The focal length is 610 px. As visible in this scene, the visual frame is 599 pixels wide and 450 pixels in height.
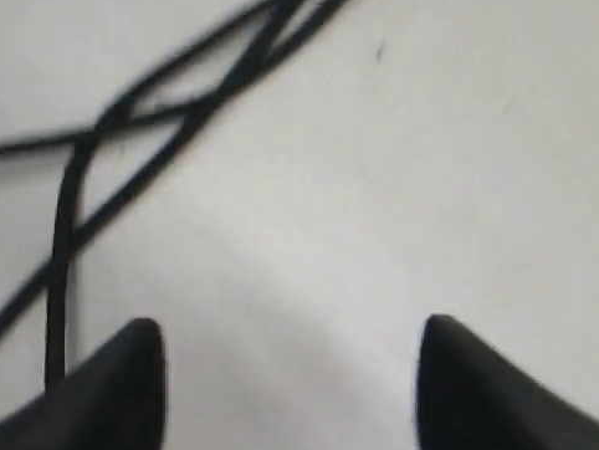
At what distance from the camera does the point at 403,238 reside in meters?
0.265

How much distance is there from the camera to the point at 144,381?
0.093 meters

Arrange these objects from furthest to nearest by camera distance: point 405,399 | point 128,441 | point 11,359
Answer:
point 11,359 > point 405,399 > point 128,441

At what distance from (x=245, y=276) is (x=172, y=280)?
0.100 ft

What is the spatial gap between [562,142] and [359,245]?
10.2 cm

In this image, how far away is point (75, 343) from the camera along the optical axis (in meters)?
0.244

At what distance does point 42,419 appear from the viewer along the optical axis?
2.99 inches

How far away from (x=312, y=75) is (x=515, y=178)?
0.099 meters

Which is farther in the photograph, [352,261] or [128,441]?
[352,261]

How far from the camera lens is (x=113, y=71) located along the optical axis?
0.839ft

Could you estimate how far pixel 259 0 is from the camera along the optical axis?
26.1cm

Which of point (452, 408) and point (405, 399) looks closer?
point (452, 408)

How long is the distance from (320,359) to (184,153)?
0.103m

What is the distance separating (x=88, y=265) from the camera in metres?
0.248

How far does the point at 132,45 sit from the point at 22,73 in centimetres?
4.7

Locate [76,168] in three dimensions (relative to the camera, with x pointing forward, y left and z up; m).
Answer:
(0.247, 0.091, 0.023)

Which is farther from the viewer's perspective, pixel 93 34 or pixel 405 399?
pixel 93 34

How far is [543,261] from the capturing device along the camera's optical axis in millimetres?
271

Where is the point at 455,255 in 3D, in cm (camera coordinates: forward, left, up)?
(26.7, -6.7, -1.3)

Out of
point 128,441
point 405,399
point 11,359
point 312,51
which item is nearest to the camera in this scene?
point 128,441

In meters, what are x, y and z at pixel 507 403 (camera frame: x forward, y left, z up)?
(0.085, -0.028, -0.024)

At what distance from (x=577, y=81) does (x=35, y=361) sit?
0.260 m

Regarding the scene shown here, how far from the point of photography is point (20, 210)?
24.7 centimetres
